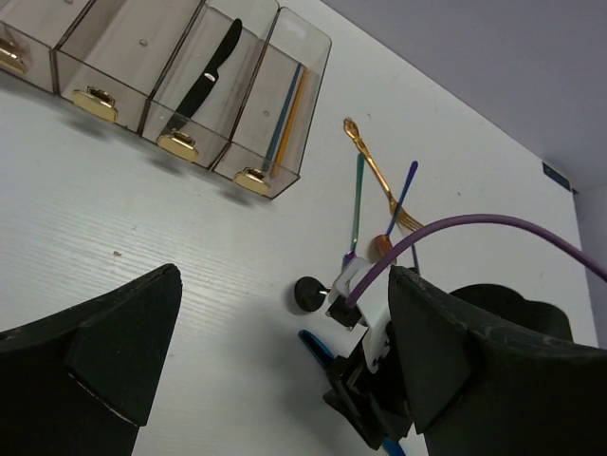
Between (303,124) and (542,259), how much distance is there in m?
0.552

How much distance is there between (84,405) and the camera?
0.276 ft

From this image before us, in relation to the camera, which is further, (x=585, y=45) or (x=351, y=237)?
(x=585, y=45)

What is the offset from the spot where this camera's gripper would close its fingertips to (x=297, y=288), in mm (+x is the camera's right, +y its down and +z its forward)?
(6, 43, 247)

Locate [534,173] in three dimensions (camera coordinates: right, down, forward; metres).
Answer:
(0.506, -0.123, 0.783)

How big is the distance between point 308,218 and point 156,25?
0.287m

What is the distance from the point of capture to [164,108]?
0.332 meters

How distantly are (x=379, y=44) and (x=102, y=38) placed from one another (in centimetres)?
44.4

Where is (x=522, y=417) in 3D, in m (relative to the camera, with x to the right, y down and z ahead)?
(0.038, 0.031, 0.062)

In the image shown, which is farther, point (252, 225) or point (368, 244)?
point (368, 244)

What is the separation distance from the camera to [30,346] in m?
0.069

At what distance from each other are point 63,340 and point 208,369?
0.293 meters

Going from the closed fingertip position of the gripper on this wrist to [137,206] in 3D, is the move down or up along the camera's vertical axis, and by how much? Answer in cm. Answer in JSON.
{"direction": "up", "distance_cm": 4.1}

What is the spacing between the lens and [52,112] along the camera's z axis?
346mm

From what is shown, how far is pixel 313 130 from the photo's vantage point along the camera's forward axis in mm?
505

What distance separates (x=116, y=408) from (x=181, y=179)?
0.318m

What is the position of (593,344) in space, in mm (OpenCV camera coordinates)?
(563, 214, 698)

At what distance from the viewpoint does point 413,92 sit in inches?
25.42

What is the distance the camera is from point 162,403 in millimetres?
321

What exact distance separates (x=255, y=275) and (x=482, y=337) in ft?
1.098

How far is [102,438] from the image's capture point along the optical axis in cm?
9.2

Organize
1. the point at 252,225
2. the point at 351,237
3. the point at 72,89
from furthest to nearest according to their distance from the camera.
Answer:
the point at 351,237
the point at 252,225
the point at 72,89

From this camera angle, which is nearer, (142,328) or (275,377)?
(142,328)

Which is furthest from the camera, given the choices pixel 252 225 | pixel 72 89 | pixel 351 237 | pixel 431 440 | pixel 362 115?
pixel 362 115

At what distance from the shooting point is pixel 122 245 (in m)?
0.343

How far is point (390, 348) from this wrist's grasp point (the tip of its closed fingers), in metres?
0.184

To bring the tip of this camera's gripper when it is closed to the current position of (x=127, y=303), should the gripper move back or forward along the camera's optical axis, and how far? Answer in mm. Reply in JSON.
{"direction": "back", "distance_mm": 45}
